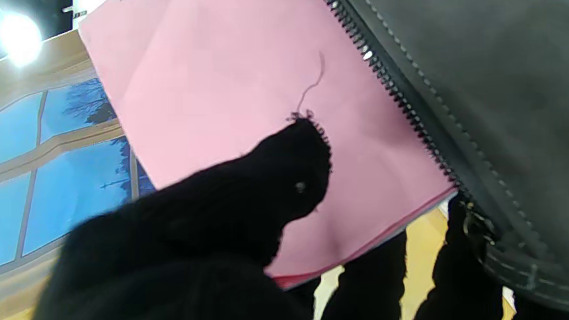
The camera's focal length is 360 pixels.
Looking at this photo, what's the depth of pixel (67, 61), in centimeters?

106.3 cm.

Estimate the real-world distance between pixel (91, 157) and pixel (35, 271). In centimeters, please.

24.4 cm.

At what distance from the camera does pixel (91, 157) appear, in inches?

31.3 in.

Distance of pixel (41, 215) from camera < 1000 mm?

Yes.

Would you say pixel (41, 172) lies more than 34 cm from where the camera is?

Yes.

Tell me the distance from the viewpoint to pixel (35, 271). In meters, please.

0.640 m.

